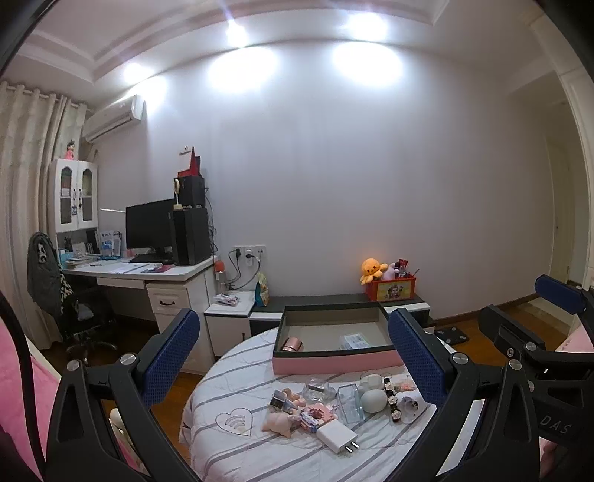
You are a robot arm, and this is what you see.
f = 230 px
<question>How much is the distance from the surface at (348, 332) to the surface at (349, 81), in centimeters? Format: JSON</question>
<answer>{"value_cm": 174}</answer>
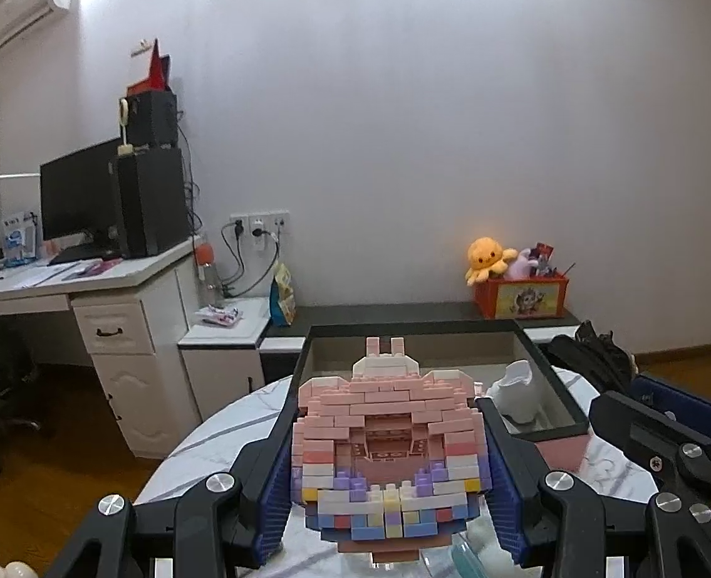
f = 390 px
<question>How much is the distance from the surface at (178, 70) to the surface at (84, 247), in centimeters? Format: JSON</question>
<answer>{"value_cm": 81}</answer>
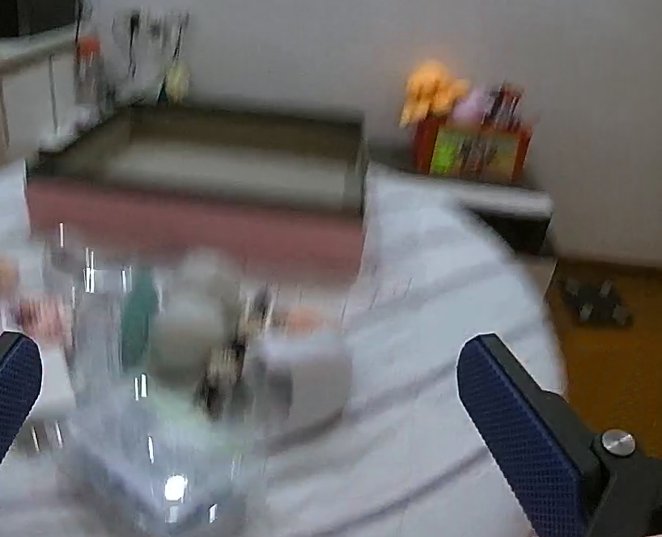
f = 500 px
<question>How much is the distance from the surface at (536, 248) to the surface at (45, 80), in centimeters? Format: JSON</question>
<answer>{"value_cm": 144}</answer>
